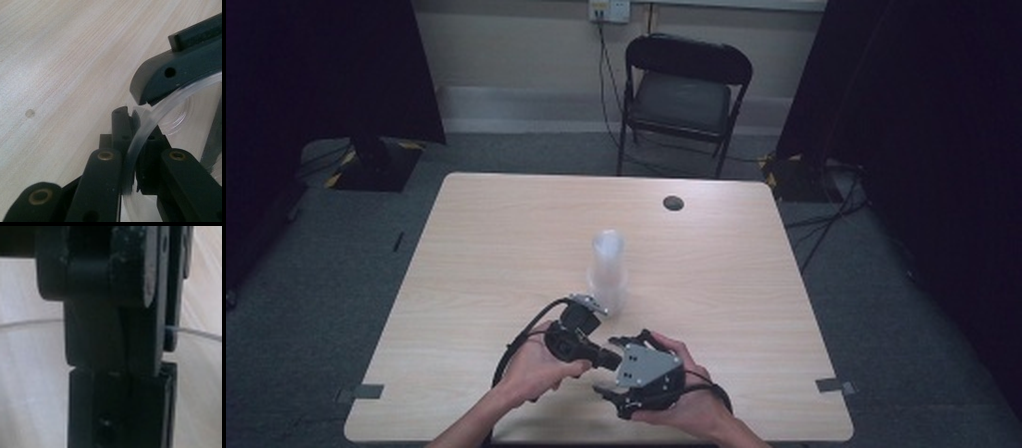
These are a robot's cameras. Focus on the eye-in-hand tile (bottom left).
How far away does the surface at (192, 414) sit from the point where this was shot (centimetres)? 13.6
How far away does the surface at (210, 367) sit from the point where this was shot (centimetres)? 12.4
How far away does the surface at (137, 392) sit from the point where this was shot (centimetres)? 8.5
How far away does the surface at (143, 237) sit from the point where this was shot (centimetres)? 8.1
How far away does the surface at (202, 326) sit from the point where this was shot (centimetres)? 27.0
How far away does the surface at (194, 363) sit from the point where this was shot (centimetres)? 12.8
